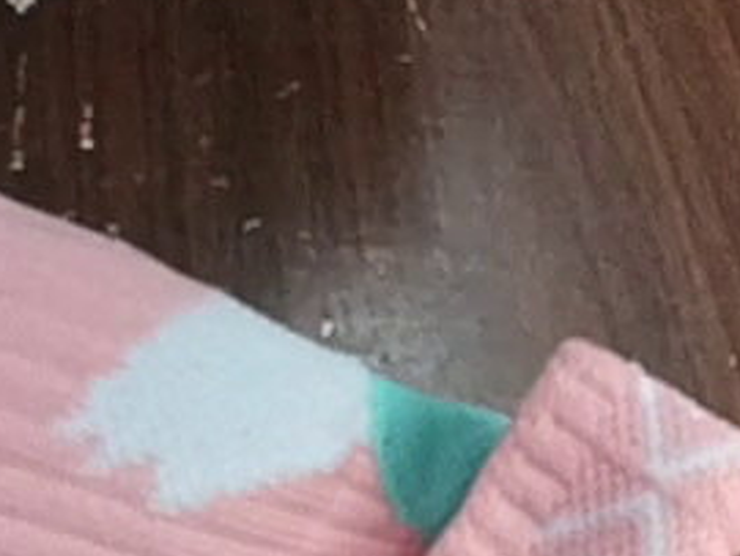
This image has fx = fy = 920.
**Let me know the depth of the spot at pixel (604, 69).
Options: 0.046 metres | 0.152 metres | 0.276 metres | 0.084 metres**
0.152 metres

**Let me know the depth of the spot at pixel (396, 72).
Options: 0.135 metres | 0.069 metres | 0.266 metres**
0.135 metres

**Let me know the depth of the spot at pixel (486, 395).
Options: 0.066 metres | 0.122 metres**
0.122 metres

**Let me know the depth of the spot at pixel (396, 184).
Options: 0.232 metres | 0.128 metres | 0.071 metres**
0.128 metres

